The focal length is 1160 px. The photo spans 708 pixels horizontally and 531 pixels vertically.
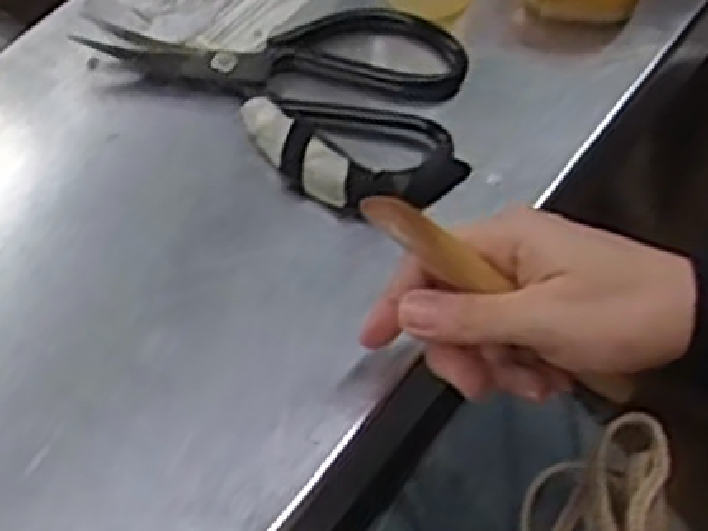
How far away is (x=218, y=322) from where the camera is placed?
19.55 inches

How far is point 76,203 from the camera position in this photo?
522 mm

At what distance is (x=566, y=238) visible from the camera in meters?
0.429

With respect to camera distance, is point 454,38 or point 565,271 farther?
point 454,38

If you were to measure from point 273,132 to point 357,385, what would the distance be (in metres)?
0.124

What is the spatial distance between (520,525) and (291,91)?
0.800 feet

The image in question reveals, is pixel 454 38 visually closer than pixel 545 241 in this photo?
No

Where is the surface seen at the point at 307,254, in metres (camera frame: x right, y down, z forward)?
(-0.021, -0.005, 0.517)

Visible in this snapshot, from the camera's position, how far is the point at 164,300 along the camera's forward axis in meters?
0.498

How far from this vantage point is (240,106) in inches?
21.90

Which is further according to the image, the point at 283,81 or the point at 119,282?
the point at 283,81

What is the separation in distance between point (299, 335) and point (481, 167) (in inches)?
4.82

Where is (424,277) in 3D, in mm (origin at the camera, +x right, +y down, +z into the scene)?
(27, 5, 448)

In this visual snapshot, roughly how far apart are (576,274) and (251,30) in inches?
9.79

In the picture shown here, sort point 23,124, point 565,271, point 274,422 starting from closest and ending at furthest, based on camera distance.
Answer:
point 565,271
point 274,422
point 23,124

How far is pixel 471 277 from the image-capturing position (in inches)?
17.06

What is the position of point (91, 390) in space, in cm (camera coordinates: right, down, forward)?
(-10.8, 5.1, 47.5)

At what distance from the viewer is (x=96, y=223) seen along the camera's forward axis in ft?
1.702

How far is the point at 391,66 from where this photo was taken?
1.885 ft

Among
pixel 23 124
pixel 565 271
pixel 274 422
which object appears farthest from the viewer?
pixel 23 124

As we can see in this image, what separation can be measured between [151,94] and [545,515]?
296 millimetres

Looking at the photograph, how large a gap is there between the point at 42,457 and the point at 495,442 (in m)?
0.247

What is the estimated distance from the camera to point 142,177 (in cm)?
53.6
